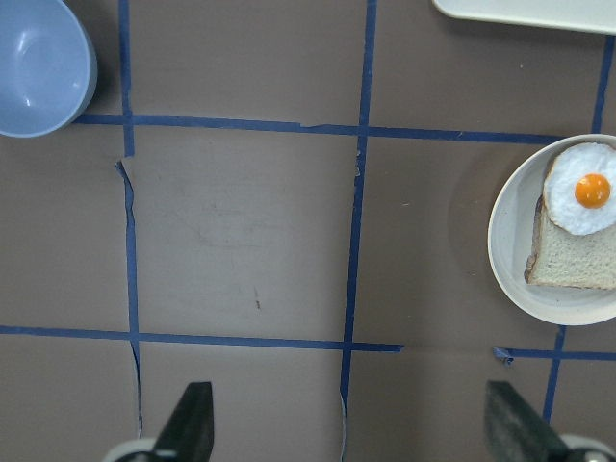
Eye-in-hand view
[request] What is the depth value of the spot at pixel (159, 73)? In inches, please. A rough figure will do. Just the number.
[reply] 18
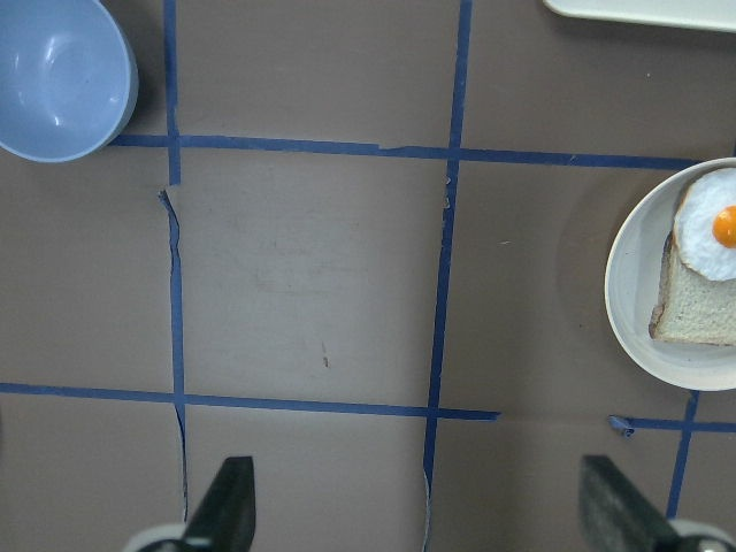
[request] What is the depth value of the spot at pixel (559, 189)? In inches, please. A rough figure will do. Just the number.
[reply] 18
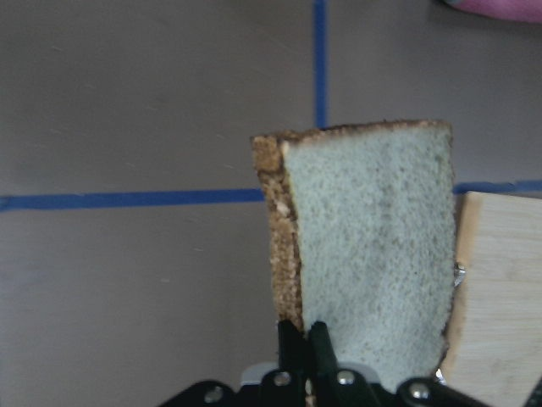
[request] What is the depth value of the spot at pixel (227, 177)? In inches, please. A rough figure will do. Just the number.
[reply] 11
